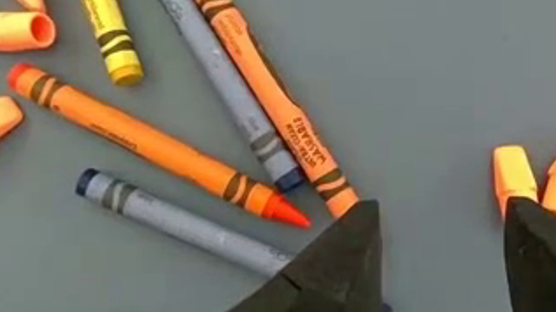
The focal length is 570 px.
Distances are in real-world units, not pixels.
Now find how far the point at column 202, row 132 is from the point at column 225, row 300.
approximately 1.9 in
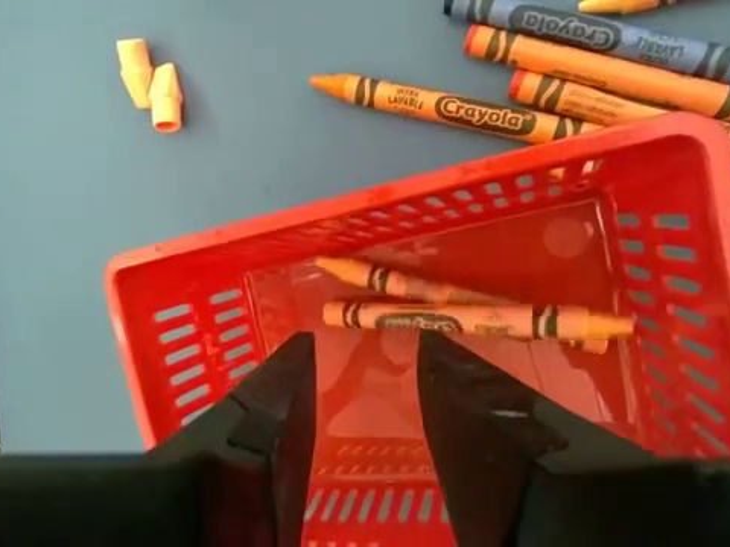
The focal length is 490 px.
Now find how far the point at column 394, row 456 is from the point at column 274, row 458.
approximately 5.2 in
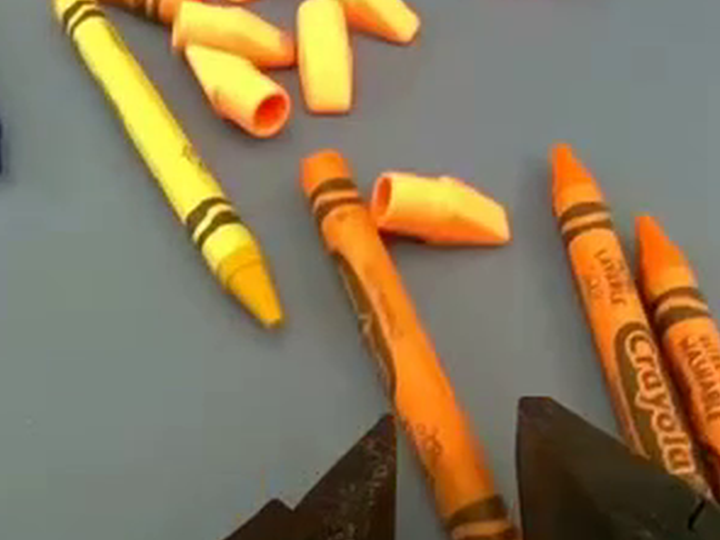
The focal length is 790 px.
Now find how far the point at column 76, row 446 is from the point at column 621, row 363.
approximately 3.2 in
